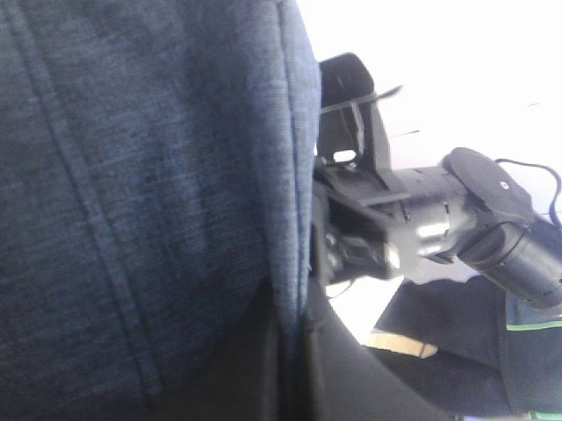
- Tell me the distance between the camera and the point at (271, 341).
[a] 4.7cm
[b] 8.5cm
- [b]
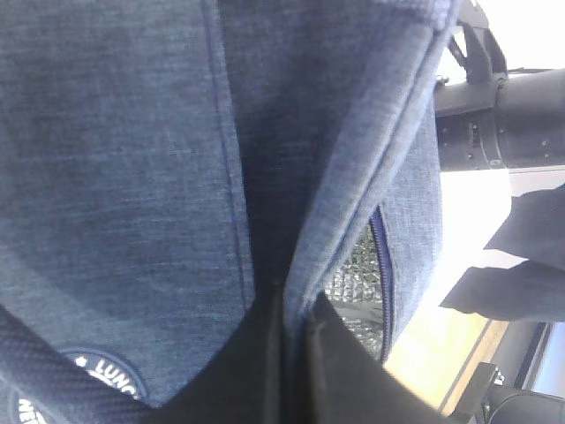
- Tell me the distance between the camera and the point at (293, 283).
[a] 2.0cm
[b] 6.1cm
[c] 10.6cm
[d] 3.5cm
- [c]
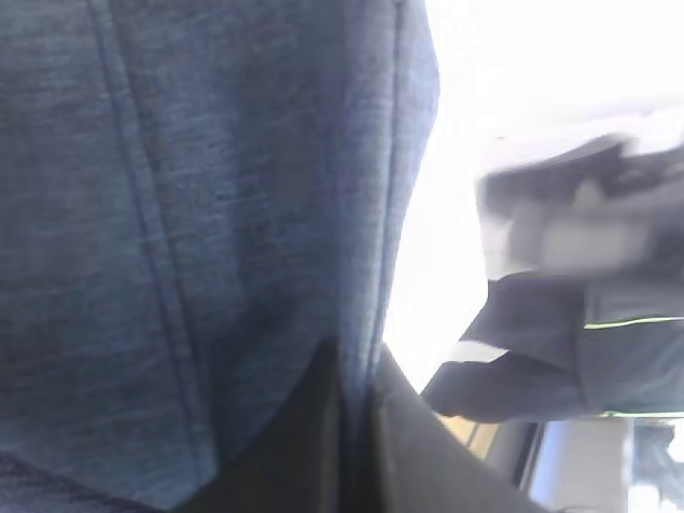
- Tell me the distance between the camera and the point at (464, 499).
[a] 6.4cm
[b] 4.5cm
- [a]
